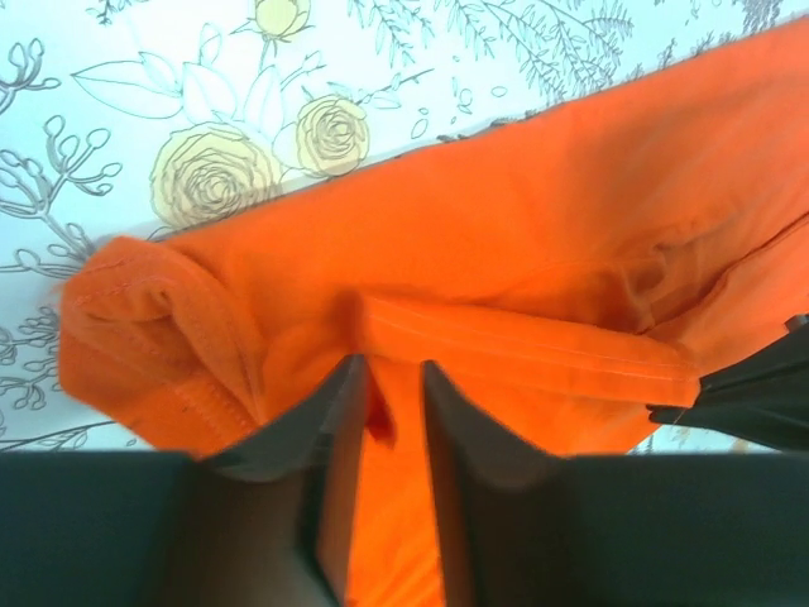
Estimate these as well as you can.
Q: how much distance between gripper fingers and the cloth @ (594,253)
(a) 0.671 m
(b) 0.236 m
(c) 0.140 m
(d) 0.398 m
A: (c)
